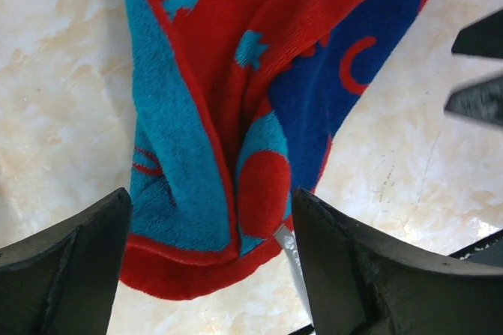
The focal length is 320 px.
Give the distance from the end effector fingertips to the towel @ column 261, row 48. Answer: 10 centimeters
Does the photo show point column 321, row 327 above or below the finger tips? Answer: below
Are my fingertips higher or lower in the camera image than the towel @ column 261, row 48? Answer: lower
